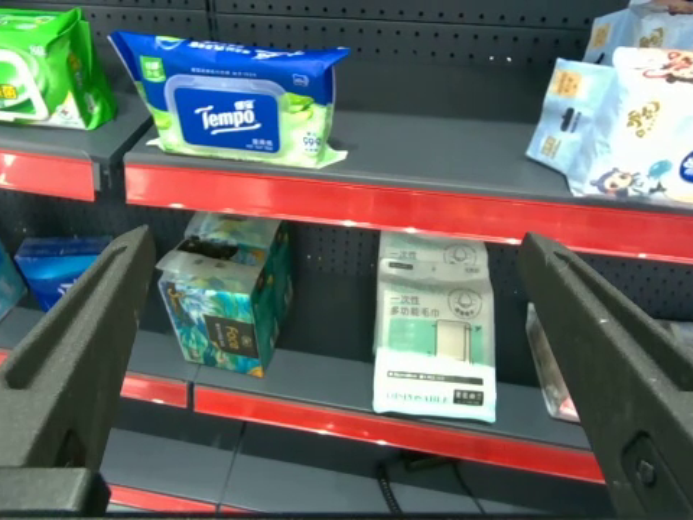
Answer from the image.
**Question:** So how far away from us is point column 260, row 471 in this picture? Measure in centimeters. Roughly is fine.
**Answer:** 95 cm

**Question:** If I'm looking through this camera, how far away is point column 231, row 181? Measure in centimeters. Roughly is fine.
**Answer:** 44 cm

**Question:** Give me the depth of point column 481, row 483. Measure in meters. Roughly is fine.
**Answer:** 0.99 m

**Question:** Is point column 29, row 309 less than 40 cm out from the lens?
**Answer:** No

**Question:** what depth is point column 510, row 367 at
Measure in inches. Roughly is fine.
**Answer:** 31 in

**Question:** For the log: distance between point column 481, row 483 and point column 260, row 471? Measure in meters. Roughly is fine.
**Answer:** 0.45 m

